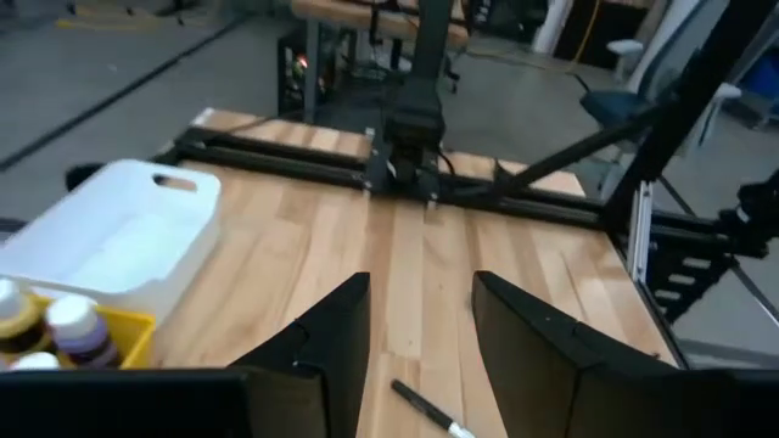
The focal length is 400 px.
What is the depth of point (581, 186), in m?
0.766
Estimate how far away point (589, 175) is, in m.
2.382
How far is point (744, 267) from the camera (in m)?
2.131
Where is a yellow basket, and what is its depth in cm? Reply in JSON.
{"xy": [130, 326], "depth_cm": 35.5}
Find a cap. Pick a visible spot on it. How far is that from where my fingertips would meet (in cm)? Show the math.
Where the fingertips would meet: at (428, 291), depth: about 11.0 cm
Cap: at (71, 315), depth: about 29.5 cm
Forward = object depth - fingertip depth = 29.5 - 11.0 = 18.5 cm
Right of the fingertips: about -25.3 cm
Down from the fingertips: about 5.1 cm
Total distance = sqrt(forward^2 + right^2 + down^2) = sqrt(18.5^2 + (-25.3)^2 + 5.1^2) = 31.8 cm
